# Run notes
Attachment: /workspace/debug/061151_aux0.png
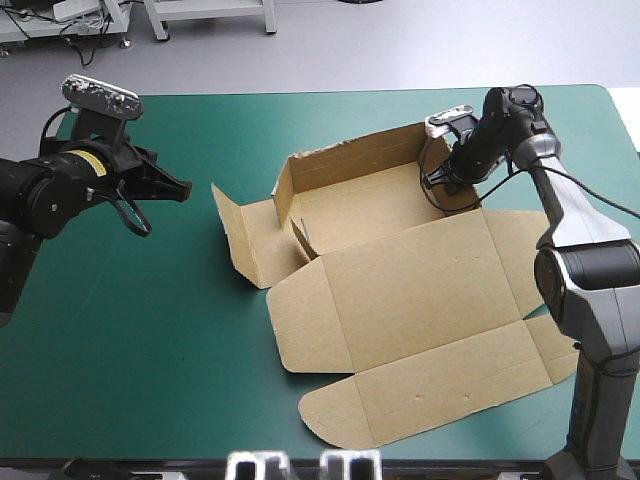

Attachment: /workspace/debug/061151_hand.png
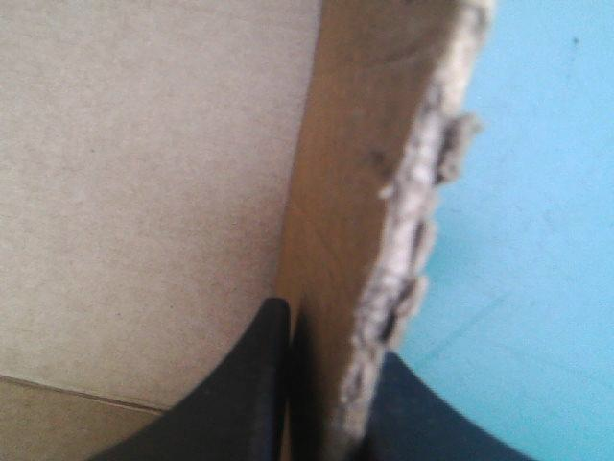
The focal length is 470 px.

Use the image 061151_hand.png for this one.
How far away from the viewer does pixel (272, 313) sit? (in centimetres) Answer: 10.8 centimeters
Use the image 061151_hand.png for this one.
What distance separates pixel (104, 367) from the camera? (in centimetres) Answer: 18.0 centimeters
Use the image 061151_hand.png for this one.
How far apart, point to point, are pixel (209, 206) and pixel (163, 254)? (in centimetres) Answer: 2.5 centimeters
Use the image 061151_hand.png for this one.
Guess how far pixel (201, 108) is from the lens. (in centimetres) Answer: 16.3 centimeters
